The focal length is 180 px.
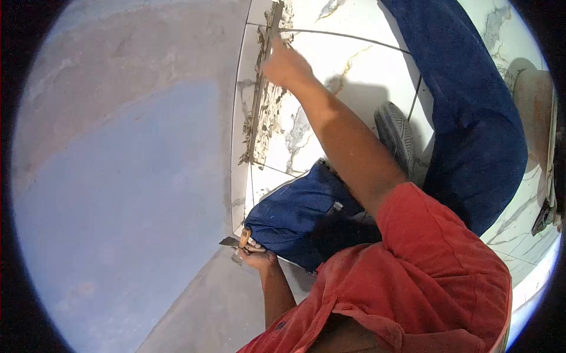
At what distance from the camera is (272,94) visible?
42.2cm

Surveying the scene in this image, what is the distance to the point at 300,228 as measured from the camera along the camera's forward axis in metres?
0.461

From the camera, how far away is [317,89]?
0.267 metres

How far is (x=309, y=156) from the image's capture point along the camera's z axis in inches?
18.86

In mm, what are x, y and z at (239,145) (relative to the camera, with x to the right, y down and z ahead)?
(-139, -81, 479)

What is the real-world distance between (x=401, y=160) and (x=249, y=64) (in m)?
0.358

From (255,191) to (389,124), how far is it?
521mm

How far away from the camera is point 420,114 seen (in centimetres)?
29.4

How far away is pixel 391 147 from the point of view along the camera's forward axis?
0.890ft

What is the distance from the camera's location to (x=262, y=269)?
468mm

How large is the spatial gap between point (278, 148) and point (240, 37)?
31.4 cm

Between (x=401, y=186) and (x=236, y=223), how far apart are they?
68.0cm

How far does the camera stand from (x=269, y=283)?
1.458ft

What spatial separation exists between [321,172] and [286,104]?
0.188m

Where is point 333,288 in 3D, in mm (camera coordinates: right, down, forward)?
(62, 165, 222)

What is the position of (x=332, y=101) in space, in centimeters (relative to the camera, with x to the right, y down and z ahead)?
(6.7, -11.6, 26.4)

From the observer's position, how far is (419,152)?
0.337 m
